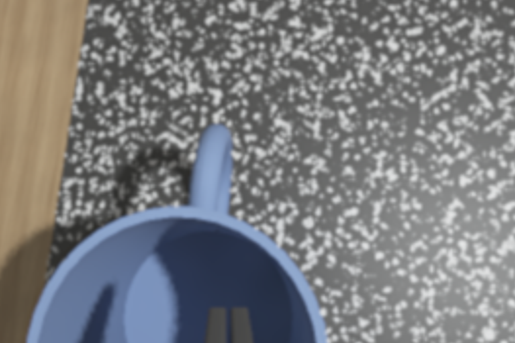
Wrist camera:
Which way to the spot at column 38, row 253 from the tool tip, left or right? Left for the spot at column 38, row 253.
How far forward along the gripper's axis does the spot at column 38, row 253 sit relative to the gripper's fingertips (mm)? Looks like 119 millimetres.
